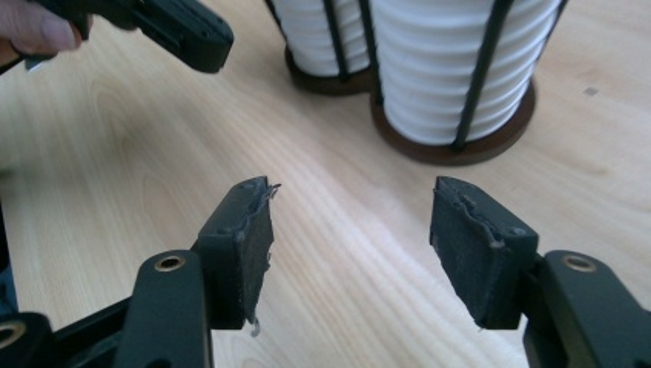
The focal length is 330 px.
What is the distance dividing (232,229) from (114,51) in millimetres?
416

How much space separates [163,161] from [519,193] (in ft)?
0.868

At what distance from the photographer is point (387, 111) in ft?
0.736

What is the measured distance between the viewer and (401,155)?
8.89 inches

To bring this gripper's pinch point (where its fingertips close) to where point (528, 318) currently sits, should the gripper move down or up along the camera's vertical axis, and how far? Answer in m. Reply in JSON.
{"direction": "down", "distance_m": 0.021}

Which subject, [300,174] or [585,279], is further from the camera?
[300,174]

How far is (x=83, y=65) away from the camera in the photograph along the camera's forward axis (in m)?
0.385

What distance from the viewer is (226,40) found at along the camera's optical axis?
0.601ft

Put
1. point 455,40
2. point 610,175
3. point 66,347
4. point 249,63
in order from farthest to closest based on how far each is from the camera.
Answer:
point 249,63, point 610,175, point 455,40, point 66,347

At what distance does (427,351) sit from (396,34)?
15.8cm

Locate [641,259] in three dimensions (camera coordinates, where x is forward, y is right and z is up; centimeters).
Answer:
(16.5, 15.8, -3.8)

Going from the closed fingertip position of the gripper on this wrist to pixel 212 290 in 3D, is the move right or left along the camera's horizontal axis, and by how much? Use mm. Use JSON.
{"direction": "left", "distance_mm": 33}

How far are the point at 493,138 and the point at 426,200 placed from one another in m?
0.055

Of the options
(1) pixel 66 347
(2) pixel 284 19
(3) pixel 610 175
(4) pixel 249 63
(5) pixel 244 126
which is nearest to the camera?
(1) pixel 66 347

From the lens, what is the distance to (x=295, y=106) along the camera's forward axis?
27.1 cm

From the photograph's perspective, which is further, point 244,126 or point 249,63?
point 249,63

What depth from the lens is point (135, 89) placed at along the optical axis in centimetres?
33.7

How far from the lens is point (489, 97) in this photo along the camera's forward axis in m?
0.172

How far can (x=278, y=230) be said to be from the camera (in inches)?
8.75

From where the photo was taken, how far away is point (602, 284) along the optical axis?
6.1cm

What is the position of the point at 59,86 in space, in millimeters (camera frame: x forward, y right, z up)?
(376, -301, 112)

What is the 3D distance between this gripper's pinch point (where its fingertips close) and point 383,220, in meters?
0.100

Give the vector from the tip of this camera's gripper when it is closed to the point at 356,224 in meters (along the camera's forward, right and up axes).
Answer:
(0.099, 0.012, -0.017)

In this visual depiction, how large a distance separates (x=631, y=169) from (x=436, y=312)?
0.449ft

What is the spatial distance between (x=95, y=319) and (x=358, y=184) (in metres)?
0.176

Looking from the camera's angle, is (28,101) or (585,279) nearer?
(585,279)

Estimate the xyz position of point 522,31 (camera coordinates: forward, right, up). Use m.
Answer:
(0.143, 0.086, 0.067)
